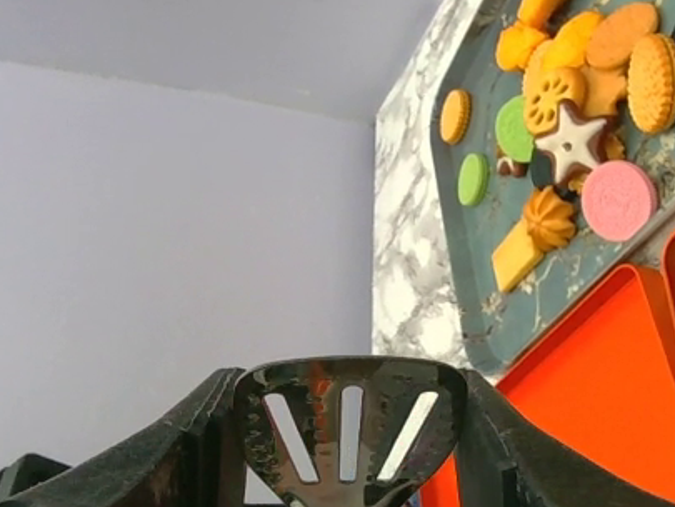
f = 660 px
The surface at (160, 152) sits 86.7 cm from the camera.
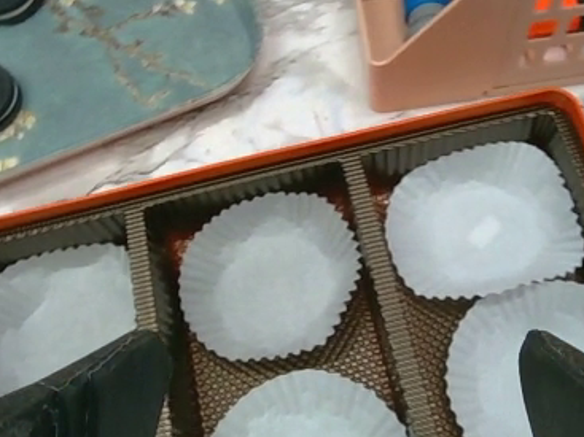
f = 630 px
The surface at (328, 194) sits 31.4 cm from the camera.
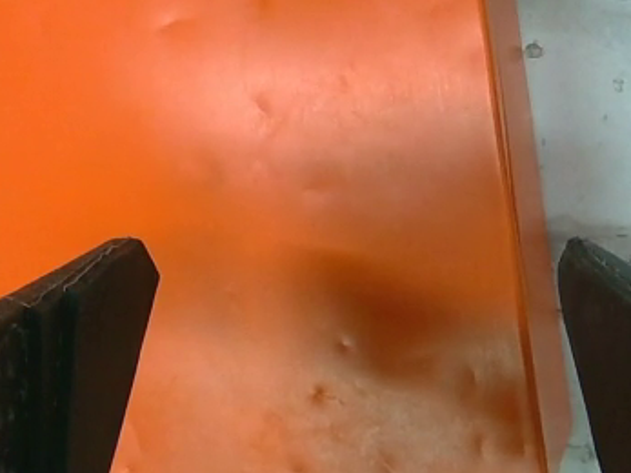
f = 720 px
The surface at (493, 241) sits 16.3 cm from the camera.
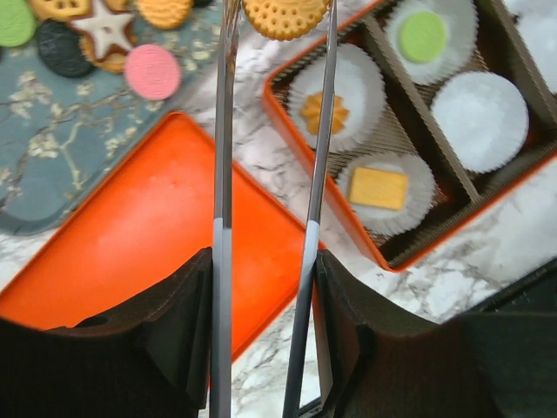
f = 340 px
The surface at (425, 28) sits 31.6 cm from the camera.
